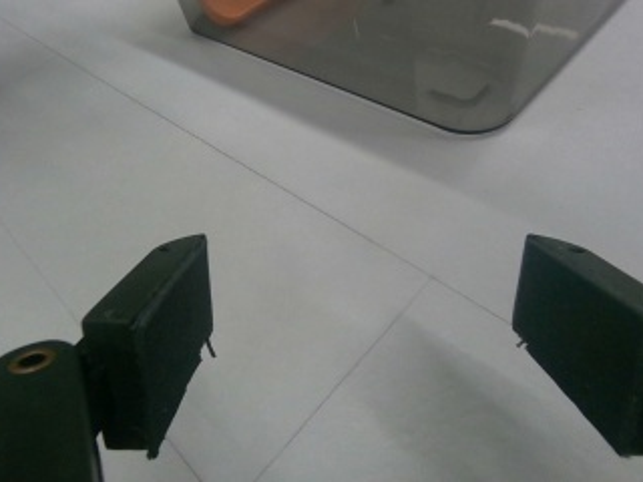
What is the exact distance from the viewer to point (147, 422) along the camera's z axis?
6.8 cm

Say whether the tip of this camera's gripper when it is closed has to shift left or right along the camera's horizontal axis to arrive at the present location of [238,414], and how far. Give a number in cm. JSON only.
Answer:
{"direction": "left", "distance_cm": 3.4}

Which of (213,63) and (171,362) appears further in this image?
(213,63)

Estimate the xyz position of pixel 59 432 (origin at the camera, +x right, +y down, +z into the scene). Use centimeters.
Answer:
(-3.1, 2.3, 5.1)

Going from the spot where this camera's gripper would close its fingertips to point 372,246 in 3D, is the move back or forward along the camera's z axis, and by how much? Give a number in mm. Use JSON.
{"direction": "forward", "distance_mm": 45}

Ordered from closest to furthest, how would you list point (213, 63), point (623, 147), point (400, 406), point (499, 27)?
point (400, 406), point (499, 27), point (623, 147), point (213, 63)

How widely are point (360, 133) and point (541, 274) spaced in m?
0.124

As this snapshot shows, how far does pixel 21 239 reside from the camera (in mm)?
194

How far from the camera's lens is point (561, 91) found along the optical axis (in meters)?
0.189

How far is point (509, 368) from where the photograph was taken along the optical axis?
123 millimetres

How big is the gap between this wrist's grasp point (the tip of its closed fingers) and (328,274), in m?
0.042

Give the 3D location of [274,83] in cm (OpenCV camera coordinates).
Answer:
(-2.5, -8.4, 23.1)

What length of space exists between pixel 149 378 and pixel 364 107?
6.61 inches

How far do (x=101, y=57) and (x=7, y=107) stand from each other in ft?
0.214

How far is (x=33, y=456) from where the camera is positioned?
48 mm

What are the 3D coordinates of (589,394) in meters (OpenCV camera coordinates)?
(0.047, 0.027, 0.076)

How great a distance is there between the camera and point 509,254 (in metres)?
0.146

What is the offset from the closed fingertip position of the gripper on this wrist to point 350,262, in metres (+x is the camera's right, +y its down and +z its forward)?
(0.001, -0.001, 0.043)

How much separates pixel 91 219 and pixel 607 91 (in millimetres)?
231

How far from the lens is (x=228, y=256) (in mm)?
166

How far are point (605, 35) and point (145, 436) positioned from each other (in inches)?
9.94

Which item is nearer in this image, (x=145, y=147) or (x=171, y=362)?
(x=171, y=362)

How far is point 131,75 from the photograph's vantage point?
0.265 metres

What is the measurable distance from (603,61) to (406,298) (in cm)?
15.2

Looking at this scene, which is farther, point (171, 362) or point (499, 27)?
point (499, 27)

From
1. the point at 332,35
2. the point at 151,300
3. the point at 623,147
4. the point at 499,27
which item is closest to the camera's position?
the point at 151,300

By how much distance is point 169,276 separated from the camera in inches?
3.10
